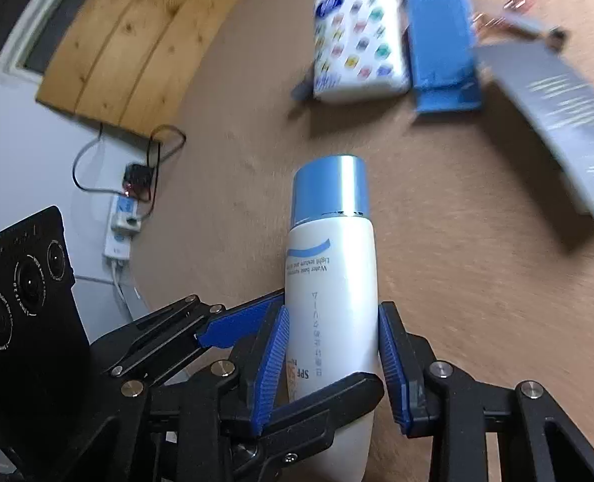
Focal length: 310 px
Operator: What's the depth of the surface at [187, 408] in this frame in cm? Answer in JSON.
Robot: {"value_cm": 7.0}
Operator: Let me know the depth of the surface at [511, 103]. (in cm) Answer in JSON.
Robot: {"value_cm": 10.7}
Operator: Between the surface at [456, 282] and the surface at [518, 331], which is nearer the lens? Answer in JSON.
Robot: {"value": "surface at [518, 331]"}
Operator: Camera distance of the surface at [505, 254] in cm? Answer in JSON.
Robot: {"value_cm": 10.4}
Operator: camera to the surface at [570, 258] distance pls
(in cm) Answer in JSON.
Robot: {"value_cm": 8.3}
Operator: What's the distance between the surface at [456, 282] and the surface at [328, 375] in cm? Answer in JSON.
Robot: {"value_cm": 6.6}
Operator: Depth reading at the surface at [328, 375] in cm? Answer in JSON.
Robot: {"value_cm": 10.9}
